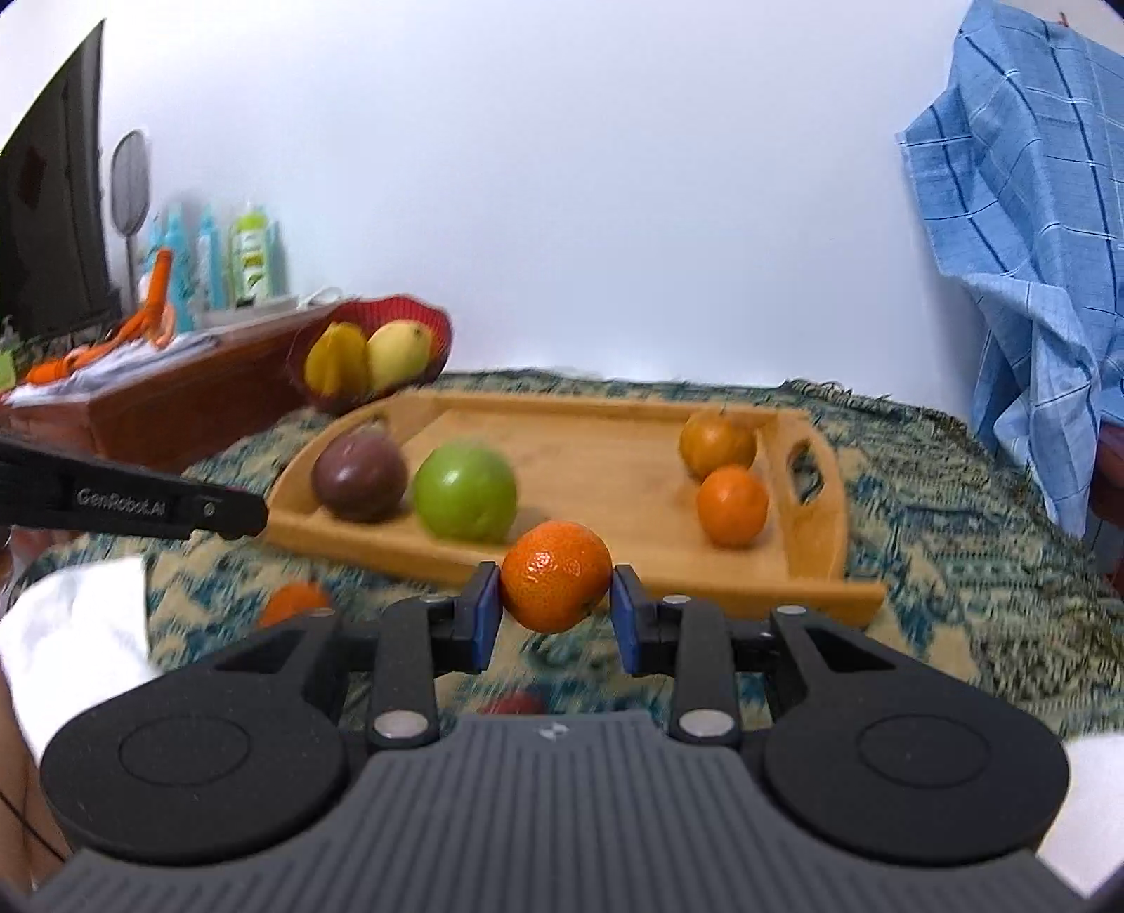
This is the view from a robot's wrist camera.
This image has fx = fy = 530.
Q1. Picture this frame reflected across its vertical center line. On which side of the tangerine seen at x=731, y=502, right or left, does the big orange seen at x=556, y=572 land?
A1. right

Q2. If the tangerine seen at x=731, y=502 were shoved to the right across the picture, would it head toward the edge or the middle?
A2. the edge

Q3. With view-space z negative in front of the camera, would the tangerine seen at x=731, y=502 or the big orange seen at x=556, y=572 have a z of greater magnitude? Answer the big orange seen at x=556, y=572 or the tangerine seen at x=731, y=502.
A3. the tangerine

